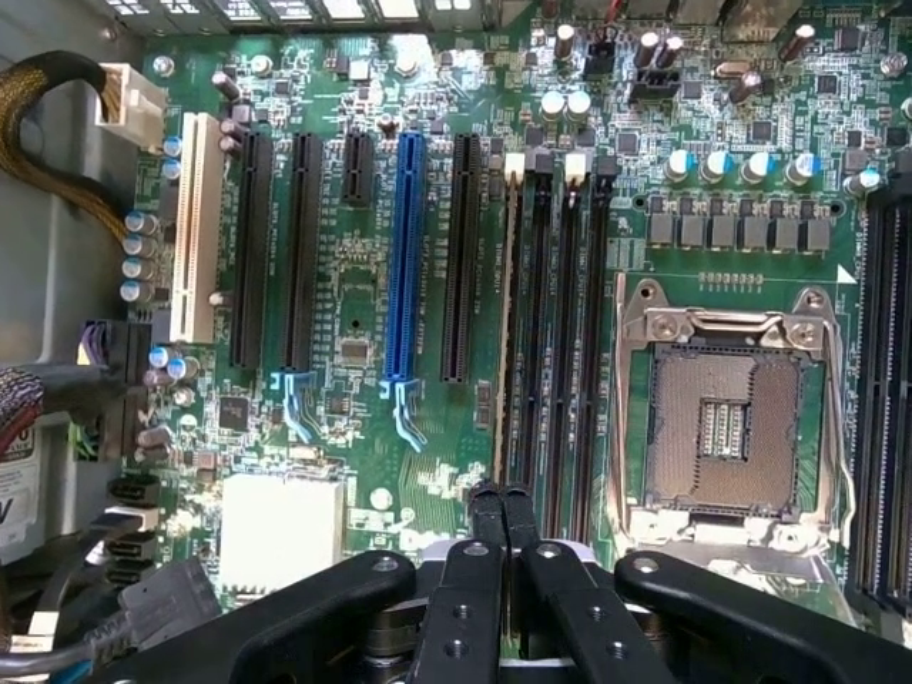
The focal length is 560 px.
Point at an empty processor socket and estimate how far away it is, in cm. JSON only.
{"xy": [726, 419], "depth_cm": 19.5}
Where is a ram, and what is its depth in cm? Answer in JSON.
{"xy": [506, 321], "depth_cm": 20.2}
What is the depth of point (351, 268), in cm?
21.4
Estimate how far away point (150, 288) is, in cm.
22.2
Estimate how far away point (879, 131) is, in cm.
19.1
